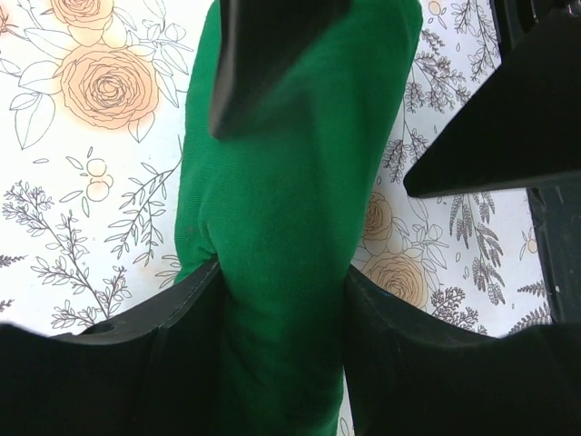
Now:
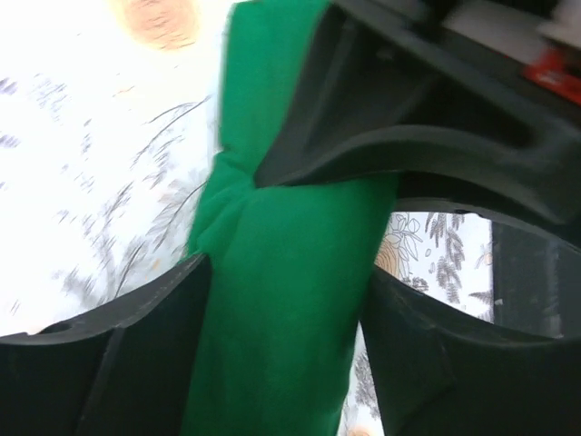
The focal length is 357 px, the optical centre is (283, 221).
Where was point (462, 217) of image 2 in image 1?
[491, 204]
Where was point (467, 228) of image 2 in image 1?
[500, 218]
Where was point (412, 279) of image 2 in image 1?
[445, 290]
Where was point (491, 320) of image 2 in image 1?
[546, 312]
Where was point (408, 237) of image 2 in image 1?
[430, 246]
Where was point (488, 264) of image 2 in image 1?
[534, 252]
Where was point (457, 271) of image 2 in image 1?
[497, 268]
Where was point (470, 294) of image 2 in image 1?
[518, 290]
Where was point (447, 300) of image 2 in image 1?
[488, 302]
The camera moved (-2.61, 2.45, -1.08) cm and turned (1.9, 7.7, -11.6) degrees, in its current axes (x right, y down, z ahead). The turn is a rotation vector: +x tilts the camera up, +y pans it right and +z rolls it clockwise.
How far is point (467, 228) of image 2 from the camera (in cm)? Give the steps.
Same point in image 1: (500, 218)
Lens distortion: small
Corrected for the turn = (500, 218) rotated by (-1.9, -7.7, 11.6) degrees = (435, 266)
Parallax in y = 266 - 228 = 38 px
Pixels from centre = 266 - 221 = 45 px
Depth = (focal length * move down - pixels from centre * move ahead) / parallax = (357 * 2.45 - 45 * (-1.08)) / 38 = (874.65 - (-48.6)) / 38 = 923.25 / 38 = 24.3 cm
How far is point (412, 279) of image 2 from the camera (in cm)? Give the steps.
Same point in image 1: (445, 290)
Lens distortion: small
Corrected for the turn = (445, 290) rotated by (-1.9, -7.7, 11.6) degrees = (374, 324)
Parallax in y = 324 - 279 = 45 px
Pixels from centre = 324 - 221 = 103 px
Depth = (focal length * move down - pixels from centre * move ahead) / parallax = (357 * 2.45 - 103 * (-1.08)) / 45 = (874.65 - (-111.24)) / 45 = 985.89 / 45 = 21.9 cm
